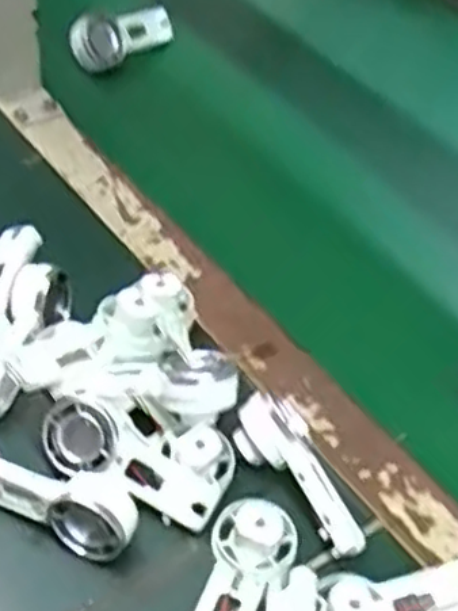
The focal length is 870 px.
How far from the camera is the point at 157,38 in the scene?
0.742 metres

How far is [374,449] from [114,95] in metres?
0.403

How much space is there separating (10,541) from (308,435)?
0.162 metres

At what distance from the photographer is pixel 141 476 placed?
0.423m

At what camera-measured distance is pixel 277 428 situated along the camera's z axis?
0.434 m

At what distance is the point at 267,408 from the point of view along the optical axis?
17.21 inches

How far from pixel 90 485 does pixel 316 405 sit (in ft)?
0.500

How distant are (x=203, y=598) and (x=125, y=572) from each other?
41 mm

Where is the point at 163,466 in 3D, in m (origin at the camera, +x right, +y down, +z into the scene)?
(-0.032, 0.080, 0.423)

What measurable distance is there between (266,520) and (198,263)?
21.4cm

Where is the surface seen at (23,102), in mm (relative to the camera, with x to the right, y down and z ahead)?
(-149, -144, 647)

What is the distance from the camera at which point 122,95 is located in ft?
2.437

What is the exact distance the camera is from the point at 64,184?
60.7 cm

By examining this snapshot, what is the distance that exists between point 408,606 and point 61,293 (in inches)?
10.06

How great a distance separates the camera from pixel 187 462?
421 millimetres

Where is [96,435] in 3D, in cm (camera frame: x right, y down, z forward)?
(-6.5, 6.4, 42.1)

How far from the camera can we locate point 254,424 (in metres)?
0.438

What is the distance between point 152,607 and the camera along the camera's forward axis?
0.385m
